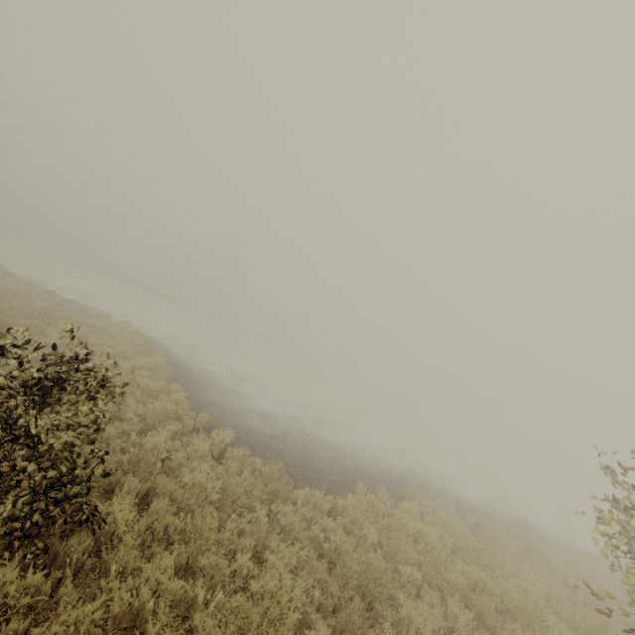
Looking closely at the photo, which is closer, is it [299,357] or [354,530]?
[354,530]

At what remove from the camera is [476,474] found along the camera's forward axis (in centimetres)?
2166

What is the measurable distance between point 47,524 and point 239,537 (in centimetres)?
293

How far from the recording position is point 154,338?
1839 cm

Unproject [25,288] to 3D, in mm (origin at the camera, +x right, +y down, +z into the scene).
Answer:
(-13021, -1304, 14148)

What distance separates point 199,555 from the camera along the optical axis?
14.6 ft

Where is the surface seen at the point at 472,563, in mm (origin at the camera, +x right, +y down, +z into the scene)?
(3555, 5623, 7270)

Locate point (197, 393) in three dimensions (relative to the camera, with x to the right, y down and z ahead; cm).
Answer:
(-459, 291, 1219)

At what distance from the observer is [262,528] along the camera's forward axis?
17.6ft

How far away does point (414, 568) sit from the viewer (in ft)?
20.9

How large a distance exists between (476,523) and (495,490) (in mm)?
9511

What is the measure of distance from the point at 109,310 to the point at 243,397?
1333cm

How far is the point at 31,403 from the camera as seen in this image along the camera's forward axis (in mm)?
3283

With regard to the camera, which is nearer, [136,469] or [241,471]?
[136,469]

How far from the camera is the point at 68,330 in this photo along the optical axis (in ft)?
13.6

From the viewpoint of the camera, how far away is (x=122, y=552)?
12.2 ft

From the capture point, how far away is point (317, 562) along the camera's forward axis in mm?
5594

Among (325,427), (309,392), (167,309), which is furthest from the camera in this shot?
(167,309)

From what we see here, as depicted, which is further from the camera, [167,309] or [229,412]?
[167,309]

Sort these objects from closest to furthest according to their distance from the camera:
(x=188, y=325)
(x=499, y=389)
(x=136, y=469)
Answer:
(x=136, y=469) → (x=188, y=325) → (x=499, y=389)
